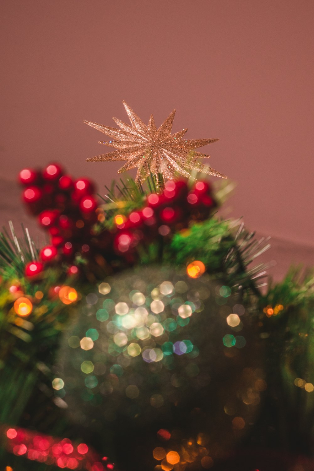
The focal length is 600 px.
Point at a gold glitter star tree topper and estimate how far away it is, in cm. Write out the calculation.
Location: (153, 148)
Edge pixels: (83, 121), (225, 176)
Apparent size = √((225 − 83)² + (176 − 121)²) = 152 px
Real size ≈ 14.0 cm
Depth = focal length × real size ÷ apparent size = 600 × 14.0 ÷ 152 = 55.3 cm
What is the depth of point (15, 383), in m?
0.321
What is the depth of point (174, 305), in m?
0.311
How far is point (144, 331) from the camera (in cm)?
30.7
